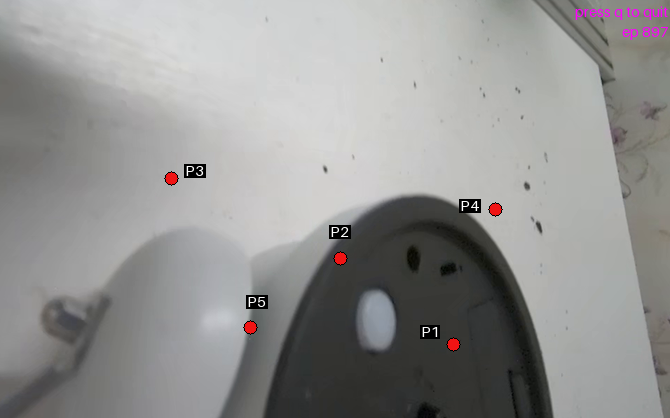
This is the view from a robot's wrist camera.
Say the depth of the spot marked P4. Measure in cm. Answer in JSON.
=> {"result_cm": 27.2}
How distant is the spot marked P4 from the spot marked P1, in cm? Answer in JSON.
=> {"result_cm": 16.7}
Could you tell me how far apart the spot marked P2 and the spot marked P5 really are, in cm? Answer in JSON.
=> {"result_cm": 2.1}
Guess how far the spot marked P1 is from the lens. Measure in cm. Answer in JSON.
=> {"result_cm": 12.1}
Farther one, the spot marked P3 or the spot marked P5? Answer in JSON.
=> {"result": "spot marked P3"}
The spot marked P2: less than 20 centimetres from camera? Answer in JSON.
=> {"result": true}
